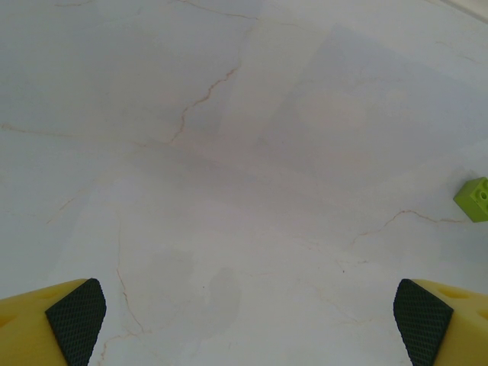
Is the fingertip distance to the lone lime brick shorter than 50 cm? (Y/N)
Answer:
Y
